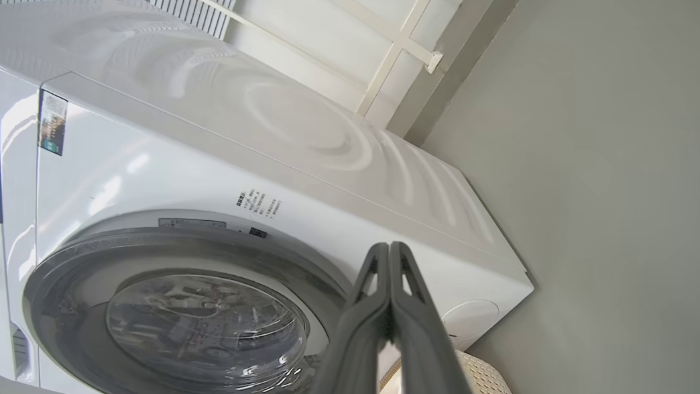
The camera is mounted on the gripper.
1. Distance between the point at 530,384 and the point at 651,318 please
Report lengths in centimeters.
21.7 centimeters
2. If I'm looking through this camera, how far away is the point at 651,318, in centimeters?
37.6 centimeters
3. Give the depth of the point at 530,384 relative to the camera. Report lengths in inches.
19.8 inches
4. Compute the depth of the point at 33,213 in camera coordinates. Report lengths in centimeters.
42.5 centimeters
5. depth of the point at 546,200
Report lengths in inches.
23.4 inches
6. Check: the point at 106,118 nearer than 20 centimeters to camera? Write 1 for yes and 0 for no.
0
